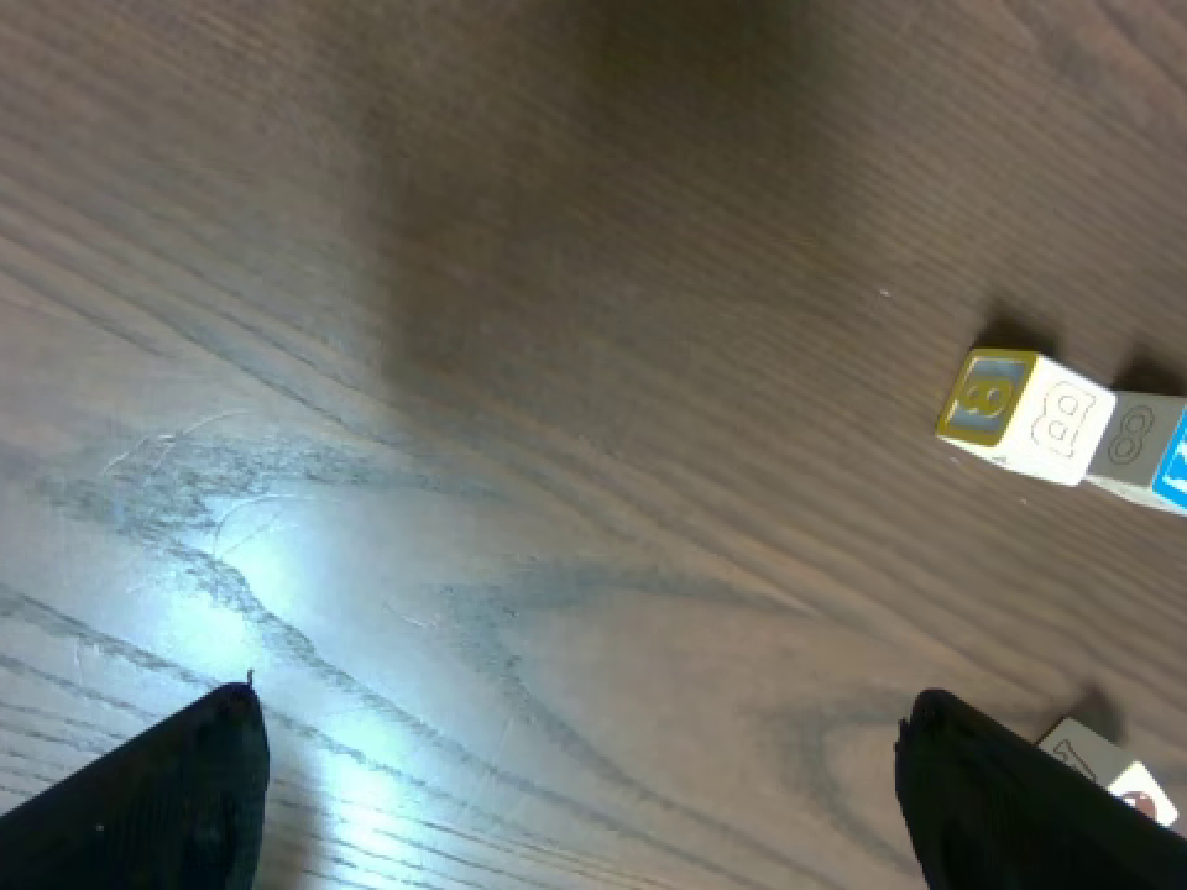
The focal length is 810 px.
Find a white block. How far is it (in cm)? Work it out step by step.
Position in the image: (1027, 416)
Edge pixels: (1003, 465), (1051, 362)
Apparent span = √((1051 − 1003)² + (465 − 362)²) = 114 px
Real span ≈ 3.1 cm
Distance from the camera = focal length × real span / apparent span = 810 × 3.1 / 114 = 22.0 cm
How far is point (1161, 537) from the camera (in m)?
0.275
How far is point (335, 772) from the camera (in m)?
0.226
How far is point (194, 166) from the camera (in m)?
0.195
